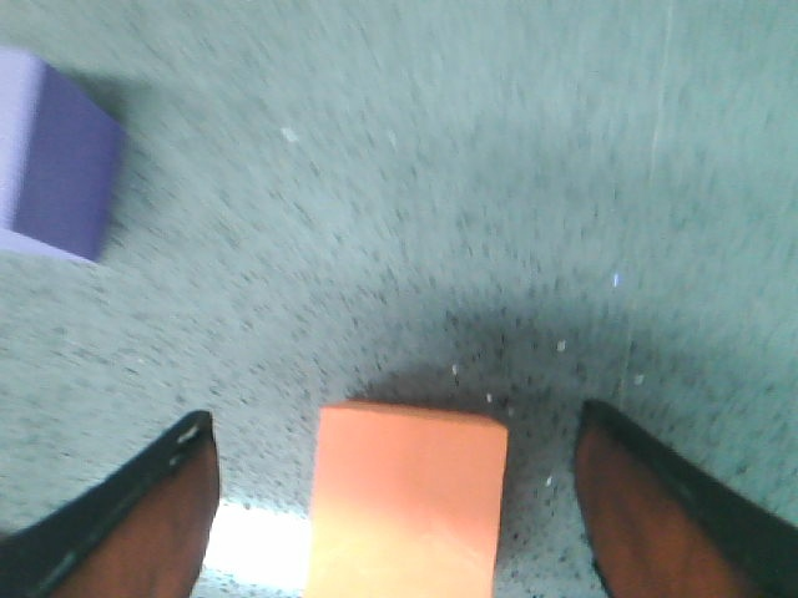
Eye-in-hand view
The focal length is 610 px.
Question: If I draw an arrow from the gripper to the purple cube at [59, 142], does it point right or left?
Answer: Left

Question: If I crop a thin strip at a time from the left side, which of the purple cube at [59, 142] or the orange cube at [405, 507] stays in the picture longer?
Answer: The orange cube

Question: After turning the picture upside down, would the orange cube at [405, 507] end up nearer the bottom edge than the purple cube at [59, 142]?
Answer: No

